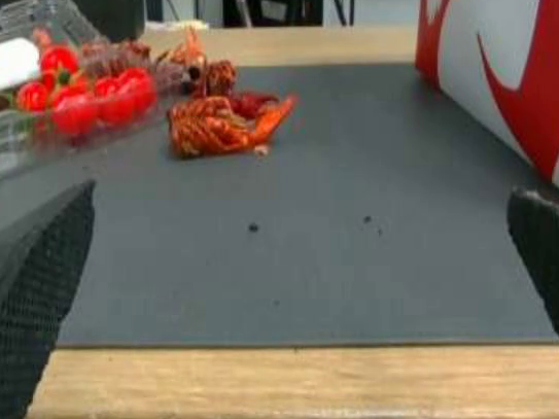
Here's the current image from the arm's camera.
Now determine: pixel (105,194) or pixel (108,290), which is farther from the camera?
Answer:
Pixel (105,194)
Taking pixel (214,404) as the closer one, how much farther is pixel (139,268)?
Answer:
2.5 in
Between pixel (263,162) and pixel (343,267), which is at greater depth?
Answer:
Pixel (263,162)
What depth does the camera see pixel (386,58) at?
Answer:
22.2 in
